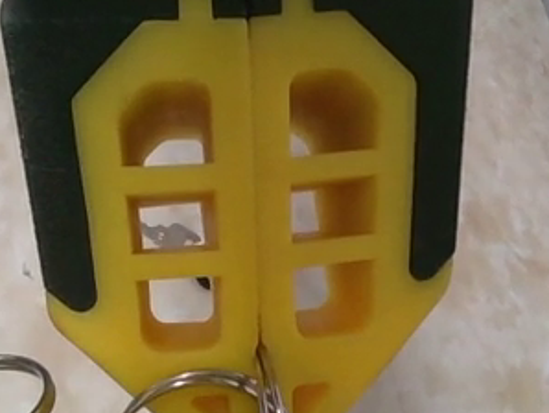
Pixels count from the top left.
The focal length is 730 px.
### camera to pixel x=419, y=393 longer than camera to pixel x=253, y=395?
yes

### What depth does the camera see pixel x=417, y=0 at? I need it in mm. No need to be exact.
83

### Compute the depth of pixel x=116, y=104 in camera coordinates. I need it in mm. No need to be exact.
82

